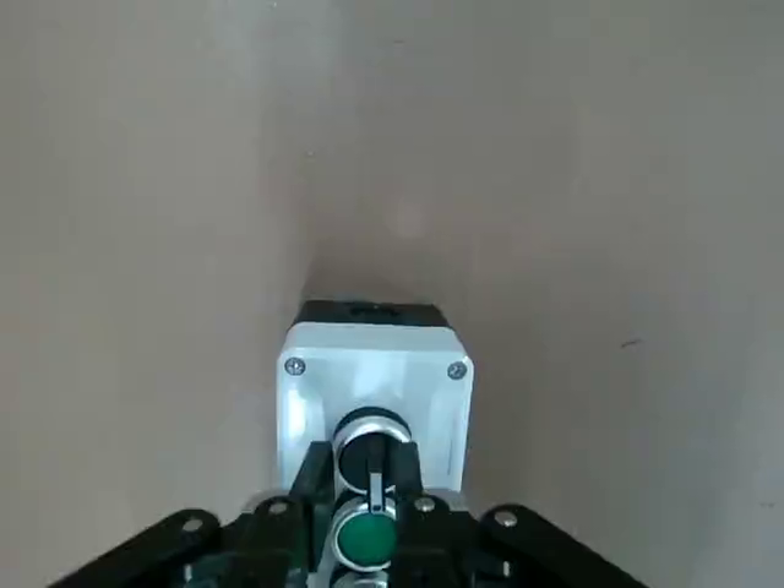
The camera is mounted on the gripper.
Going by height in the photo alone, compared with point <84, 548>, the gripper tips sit higher.
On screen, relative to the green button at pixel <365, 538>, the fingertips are higher.
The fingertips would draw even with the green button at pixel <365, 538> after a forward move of 1.0 cm.
